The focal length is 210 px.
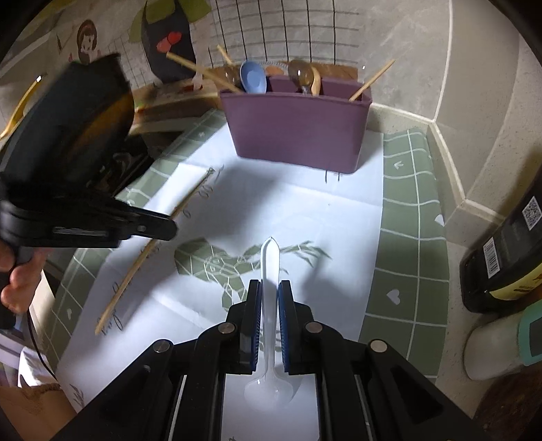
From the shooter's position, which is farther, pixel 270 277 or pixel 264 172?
pixel 264 172

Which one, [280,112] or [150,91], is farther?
[150,91]

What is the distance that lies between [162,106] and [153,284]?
1.591ft

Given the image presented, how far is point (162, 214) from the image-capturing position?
0.16 meters

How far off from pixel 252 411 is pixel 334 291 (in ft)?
0.41

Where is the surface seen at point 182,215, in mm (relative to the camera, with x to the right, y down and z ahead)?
(-112, -7, 251)

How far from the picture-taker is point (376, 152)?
0.29 meters

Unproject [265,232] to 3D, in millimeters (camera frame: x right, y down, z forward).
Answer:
(-6, 12, 221)

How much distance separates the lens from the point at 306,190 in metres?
0.25

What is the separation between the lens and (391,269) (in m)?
0.18

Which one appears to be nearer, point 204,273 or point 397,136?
point 204,273

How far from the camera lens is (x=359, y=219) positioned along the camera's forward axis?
8.56 inches

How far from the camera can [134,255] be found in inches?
8.57

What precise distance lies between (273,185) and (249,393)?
22.6 centimetres

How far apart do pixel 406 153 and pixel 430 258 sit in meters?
0.17

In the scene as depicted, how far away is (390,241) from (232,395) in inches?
8.18

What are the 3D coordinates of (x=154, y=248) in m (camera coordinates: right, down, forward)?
(-0.138, 0.032, 0.224)

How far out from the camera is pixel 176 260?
212 millimetres

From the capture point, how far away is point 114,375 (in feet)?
0.42

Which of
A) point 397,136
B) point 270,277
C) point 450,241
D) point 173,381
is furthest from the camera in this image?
point 397,136

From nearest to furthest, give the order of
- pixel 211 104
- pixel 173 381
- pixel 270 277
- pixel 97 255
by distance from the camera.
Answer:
pixel 173 381
pixel 270 277
pixel 97 255
pixel 211 104

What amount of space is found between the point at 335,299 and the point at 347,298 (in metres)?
0.01

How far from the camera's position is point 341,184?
0.25 m
